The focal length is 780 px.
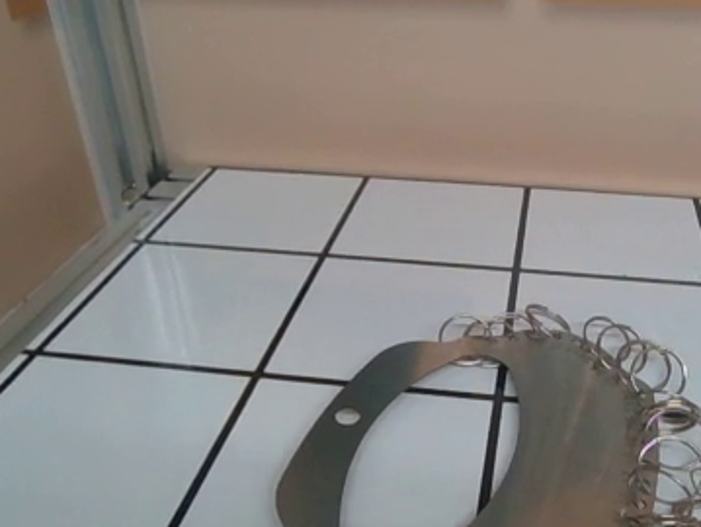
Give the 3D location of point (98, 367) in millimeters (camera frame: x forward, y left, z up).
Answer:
(336, 104, -44)

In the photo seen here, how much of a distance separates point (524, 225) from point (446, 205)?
0.164ft

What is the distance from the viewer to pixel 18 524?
0.864 ft

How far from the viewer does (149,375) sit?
1.080 ft

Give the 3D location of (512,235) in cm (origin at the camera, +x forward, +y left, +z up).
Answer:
(41.5, -8.8, 1.5)

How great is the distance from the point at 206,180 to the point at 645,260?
0.889 feet

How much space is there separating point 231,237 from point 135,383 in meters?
0.126

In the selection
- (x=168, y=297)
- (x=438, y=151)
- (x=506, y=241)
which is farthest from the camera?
(x=438, y=151)

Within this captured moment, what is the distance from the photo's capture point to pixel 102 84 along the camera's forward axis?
519 mm

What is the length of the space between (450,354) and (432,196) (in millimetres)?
158

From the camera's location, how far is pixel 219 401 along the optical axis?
12.27 inches

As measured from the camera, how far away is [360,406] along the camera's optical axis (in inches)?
11.82

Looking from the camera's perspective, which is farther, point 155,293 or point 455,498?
point 155,293

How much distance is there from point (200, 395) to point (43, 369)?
72 mm

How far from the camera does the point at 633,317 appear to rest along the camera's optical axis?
34.1 cm

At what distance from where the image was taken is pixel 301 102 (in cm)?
52.1

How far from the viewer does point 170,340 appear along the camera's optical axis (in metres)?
0.350

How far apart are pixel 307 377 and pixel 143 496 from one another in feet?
0.263

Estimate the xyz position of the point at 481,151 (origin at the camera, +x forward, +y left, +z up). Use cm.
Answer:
(50.3, -8.6, 7.3)

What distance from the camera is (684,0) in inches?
16.84

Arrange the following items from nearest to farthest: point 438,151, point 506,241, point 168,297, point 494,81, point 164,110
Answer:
point 168,297
point 506,241
point 494,81
point 438,151
point 164,110

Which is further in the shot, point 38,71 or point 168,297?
point 38,71

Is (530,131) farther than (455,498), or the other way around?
(530,131)
